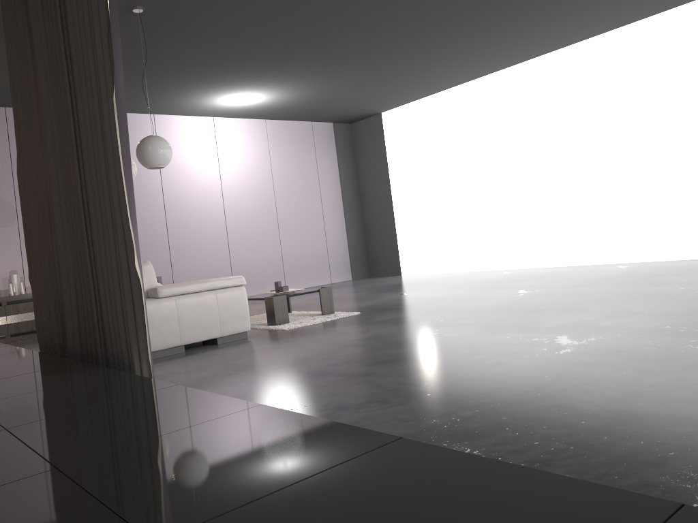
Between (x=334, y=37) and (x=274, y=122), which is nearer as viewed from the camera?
(x=334, y=37)

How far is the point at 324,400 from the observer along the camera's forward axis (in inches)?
107

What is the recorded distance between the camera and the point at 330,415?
2461 mm

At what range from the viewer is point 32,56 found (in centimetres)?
356

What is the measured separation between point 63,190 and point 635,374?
301 cm

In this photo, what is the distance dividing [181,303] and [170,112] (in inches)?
207

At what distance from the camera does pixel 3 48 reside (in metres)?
5.90

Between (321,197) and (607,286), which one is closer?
(607,286)

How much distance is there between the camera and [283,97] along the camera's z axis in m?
9.12

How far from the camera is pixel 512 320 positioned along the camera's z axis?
4.32 meters

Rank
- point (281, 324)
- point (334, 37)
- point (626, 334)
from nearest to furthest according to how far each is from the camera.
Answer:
point (626, 334) < point (281, 324) < point (334, 37)

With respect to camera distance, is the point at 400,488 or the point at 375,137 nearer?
the point at 400,488

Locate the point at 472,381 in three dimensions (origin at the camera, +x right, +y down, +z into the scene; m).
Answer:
(0.56, 0.68, 2.74)

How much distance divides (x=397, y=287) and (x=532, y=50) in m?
3.74

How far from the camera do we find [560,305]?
4.78 m

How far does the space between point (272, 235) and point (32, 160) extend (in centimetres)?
668

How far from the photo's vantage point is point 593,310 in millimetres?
4339

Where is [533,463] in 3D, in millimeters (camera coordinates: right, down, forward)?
(527, 662, 1725)

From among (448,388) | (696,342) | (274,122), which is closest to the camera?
(448,388)

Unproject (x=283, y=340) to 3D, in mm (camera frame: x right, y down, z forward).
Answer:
(-510, 851, 4733)

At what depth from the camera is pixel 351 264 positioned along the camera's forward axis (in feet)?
37.4

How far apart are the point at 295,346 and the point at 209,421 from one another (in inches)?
114

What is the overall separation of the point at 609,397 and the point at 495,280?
5.41 meters
